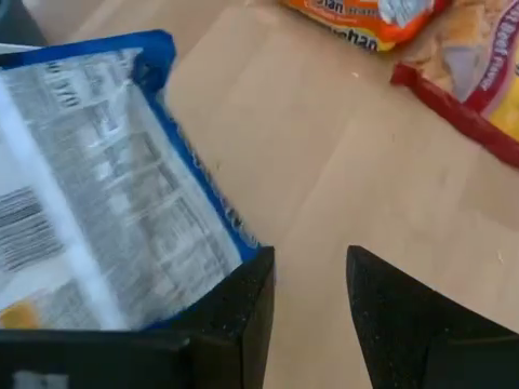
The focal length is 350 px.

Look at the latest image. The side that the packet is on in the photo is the right.
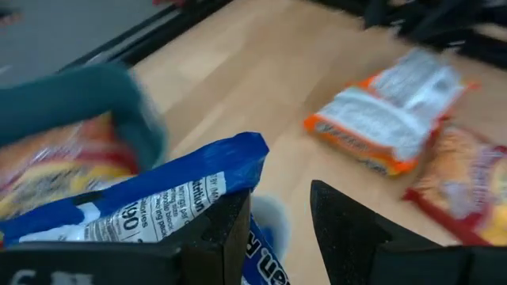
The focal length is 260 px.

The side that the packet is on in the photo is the right.
